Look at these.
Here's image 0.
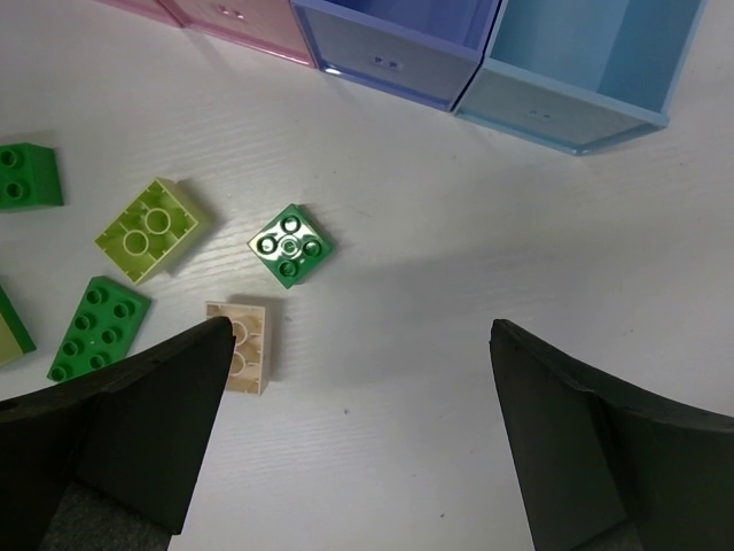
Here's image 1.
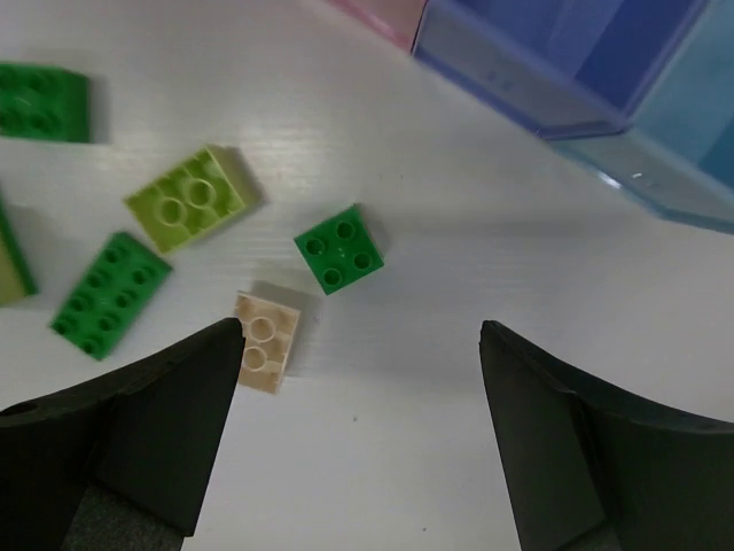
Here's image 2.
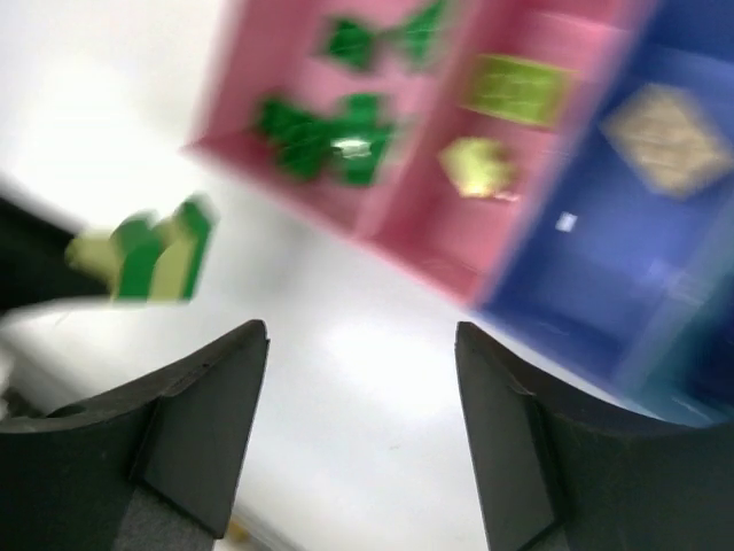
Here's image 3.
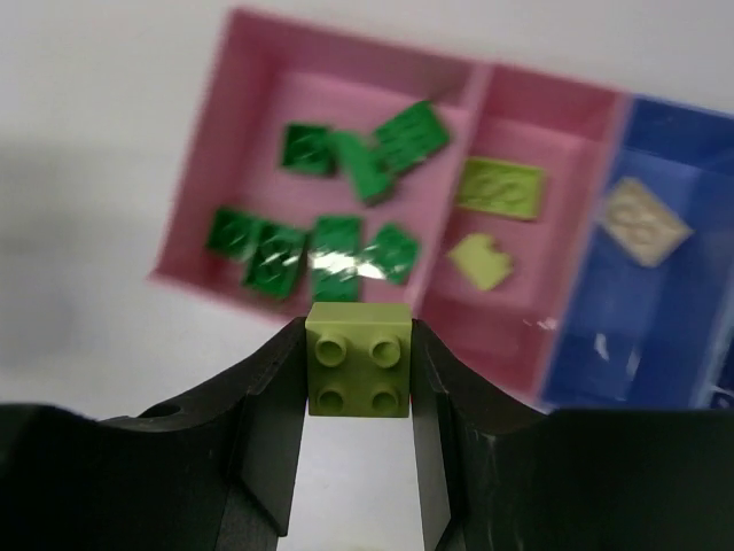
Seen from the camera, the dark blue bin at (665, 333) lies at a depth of 0.260 m.
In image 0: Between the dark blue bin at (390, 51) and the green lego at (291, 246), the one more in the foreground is the dark blue bin.
